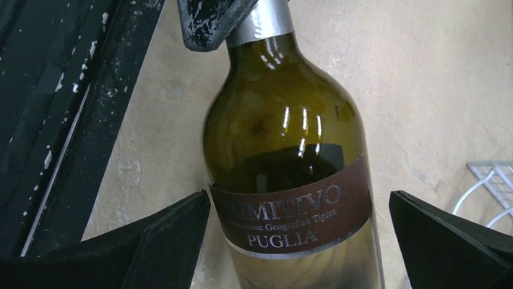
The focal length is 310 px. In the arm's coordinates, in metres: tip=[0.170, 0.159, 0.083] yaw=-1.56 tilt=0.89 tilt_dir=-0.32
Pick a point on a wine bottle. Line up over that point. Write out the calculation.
Wine bottle: at (284, 147)
Going straight down, the gripper lands at: (299, 196)
Gap right in the image ≈ -0.018 m
Gap up in the image ≈ 0.023 m
Image right, in the arm's axes = (cos(yaw), sin(yaw)) = (cos(-1.56), sin(-1.56)) = (0.011, -1.000)
Image up, in the arm's axes = (-sin(yaw), cos(yaw)) = (1.000, 0.011)
Move = gap right * image right + gap up * image up = -0.018 * (0.011, -1.000) + 0.023 * (1.000, 0.011) = (0.023, 0.018) m
Goal = tip + move = (0.170, 0.159) + (0.023, 0.018) = (0.193, 0.177) m
Length of the move = sqrt(0.023^2 + 0.018^2) = 0.029 m
Lined up before moving (within 0.02 m)? 0.029 >= 0.02, so no
